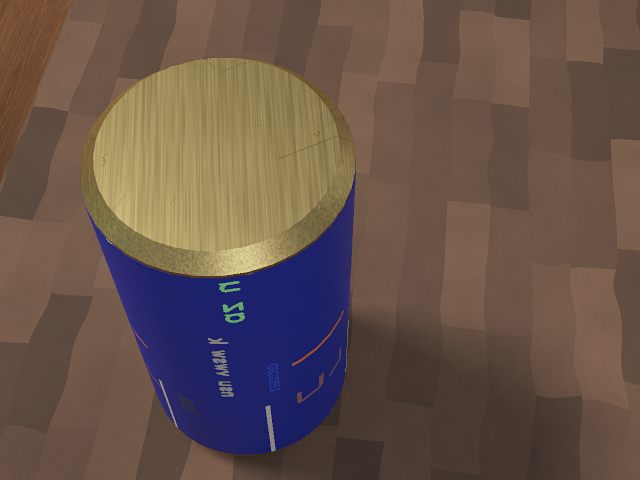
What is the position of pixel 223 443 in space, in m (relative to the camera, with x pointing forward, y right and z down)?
(0.289, -0.031, 0.064)

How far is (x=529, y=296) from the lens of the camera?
333 millimetres

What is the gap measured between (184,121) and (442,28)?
218 millimetres

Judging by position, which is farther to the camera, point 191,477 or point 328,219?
point 191,477

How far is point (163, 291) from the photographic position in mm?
211

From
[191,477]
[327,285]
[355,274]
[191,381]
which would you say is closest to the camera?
[327,285]

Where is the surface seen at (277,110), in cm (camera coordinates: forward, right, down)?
(22.2, -1.0, -3.1)

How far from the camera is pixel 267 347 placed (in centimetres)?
23.5

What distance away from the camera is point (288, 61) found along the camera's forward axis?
397mm

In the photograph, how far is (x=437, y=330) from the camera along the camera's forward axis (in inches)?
12.83

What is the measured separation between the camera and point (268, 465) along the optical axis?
0.981 ft

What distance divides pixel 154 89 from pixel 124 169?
0.03 meters

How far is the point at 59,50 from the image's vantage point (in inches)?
15.80

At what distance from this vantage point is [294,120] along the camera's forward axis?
220 mm

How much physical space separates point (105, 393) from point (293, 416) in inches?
2.89

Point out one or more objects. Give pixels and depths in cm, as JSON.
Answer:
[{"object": "can", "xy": [229, 244], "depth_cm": 20.1}]

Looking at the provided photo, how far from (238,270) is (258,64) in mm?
59

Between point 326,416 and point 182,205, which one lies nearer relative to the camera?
point 182,205
